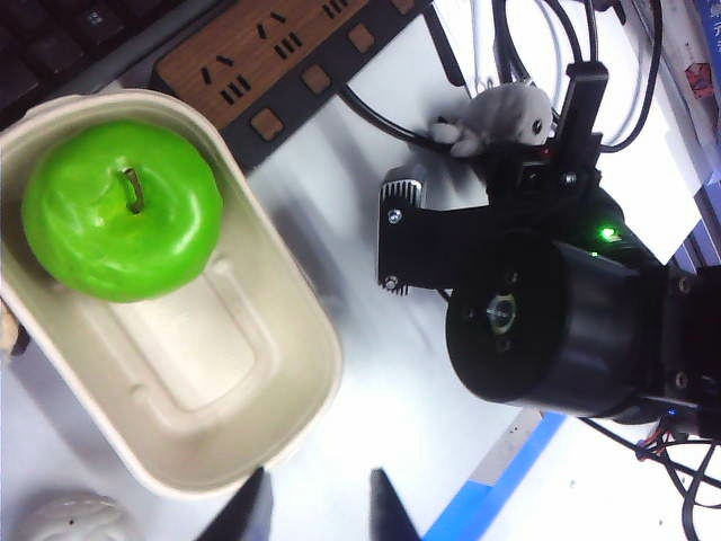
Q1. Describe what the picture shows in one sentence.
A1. A green apple sits in a beige container on a white table, next to a power strip, a small grey plush toy and a black robot arm.

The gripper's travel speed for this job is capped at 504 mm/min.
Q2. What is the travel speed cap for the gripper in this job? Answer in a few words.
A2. 504 mm/min

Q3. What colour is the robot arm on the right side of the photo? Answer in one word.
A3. Black

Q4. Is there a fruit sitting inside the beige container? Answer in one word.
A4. Yes

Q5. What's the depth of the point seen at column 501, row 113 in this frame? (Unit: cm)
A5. about 32.6 cm

